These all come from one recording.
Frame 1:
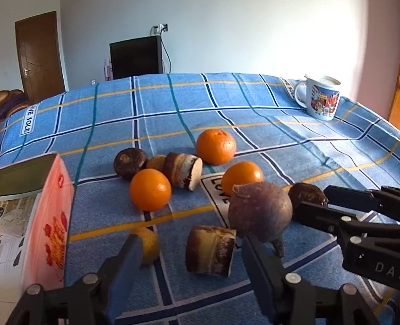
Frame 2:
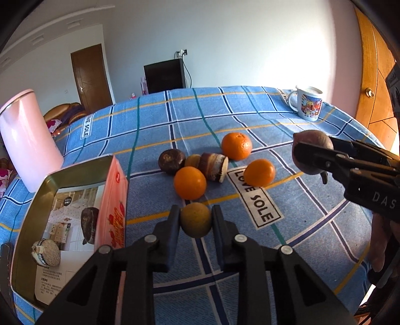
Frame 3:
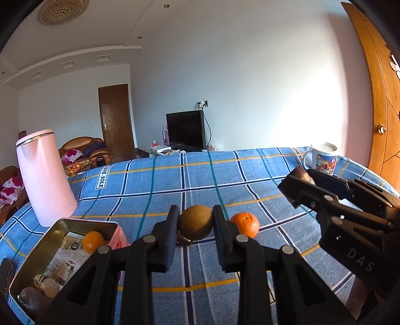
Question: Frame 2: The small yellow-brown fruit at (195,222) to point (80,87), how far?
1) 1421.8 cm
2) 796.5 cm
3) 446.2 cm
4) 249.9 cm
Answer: 3

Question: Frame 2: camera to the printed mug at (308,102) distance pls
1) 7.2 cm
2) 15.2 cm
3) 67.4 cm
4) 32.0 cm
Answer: 4

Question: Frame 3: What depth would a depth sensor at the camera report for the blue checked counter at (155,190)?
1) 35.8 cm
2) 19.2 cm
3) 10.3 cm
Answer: 1

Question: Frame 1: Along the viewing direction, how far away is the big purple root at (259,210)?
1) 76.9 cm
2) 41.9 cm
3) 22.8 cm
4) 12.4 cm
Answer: 4

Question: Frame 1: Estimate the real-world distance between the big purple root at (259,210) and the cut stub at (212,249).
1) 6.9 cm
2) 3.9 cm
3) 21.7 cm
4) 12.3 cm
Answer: 2

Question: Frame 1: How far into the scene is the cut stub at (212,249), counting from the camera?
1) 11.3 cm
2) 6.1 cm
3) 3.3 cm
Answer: 1

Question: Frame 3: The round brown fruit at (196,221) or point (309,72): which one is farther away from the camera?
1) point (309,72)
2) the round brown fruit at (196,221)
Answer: 1

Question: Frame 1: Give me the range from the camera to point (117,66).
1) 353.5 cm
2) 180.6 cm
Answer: 2

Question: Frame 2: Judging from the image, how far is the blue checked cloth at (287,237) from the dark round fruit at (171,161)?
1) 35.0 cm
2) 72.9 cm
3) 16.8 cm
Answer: 3

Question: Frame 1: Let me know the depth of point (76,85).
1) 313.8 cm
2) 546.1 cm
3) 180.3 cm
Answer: 1

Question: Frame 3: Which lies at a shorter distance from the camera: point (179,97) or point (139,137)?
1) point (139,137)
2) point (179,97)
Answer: 2

